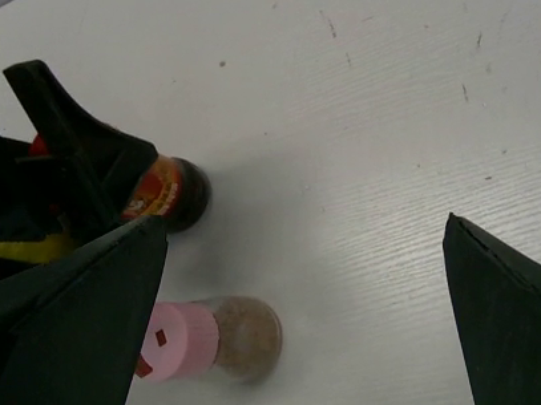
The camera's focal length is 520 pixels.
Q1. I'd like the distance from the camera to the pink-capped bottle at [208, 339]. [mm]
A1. 333 millimetres

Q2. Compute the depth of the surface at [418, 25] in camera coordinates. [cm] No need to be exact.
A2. 40 centimetres

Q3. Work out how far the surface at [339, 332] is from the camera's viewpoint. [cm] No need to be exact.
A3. 38 centimetres

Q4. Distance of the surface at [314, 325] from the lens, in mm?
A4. 394 millimetres

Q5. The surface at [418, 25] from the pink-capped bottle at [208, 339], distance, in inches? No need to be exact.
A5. 11 inches

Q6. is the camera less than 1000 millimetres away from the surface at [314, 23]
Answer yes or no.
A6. yes

